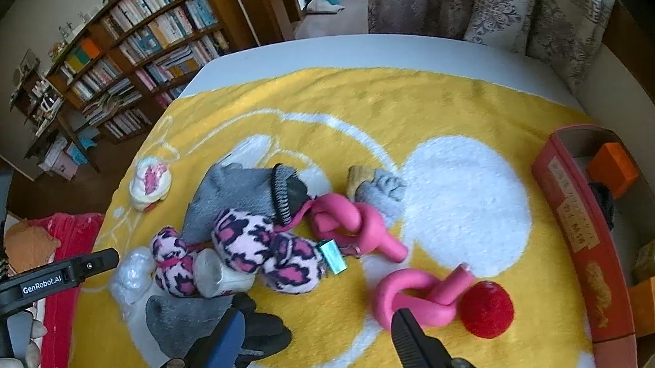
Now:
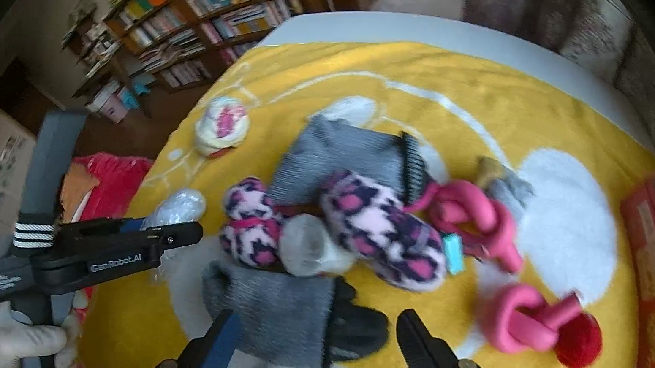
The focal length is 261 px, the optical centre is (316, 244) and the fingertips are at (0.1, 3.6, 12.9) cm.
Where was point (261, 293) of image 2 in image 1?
[183, 314]
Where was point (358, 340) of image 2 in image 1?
[259, 340]
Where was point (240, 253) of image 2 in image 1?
[169, 287]
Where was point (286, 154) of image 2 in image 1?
[190, 203]
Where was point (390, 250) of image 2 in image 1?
[265, 265]
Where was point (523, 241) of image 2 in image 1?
[410, 230]
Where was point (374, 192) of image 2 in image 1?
[246, 222]
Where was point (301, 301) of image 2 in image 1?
[209, 315]
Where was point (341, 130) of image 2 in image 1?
[229, 174]
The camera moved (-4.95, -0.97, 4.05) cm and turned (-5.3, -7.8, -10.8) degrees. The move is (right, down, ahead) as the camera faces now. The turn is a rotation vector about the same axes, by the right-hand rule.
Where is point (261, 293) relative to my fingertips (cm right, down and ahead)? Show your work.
Match in image 1: (183, 314)
Lens distortion: too large to triangulate
Estimated depth ≈ 14.6 cm
Right of the camera = (x − centre x) × depth / focal length = (261 − 316) × 14.6 / 261 = -3.1 cm
Down from the camera = (y − centre y) × depth / focal length = (293 − 244) × 14.6 / 261 = 2.7 cm
From the fingertips = (right, down, depth) − fingertips = (-3.1, 2.7, 14.6) − (0.1, 3.6, 12.9) = (-3.2, -0.9, 1.7) cm
Between the fingers? no
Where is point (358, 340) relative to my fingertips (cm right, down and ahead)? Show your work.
Match in image 1: (259, 340)
Lens distortion: too large to triangulate
Estimated depth ≈ 13.6 cm
Right of the camera ≈ 2.3 cm
Down from the camera ≈ 5.3 cm
From the fingertips = (right, down, depth) − fingertips = (2.3, 5.3, 13.6) − (0.1, 3.6, 12.9) = (2.2, 1.7, 0.7) cm
Between the fingers? maybe
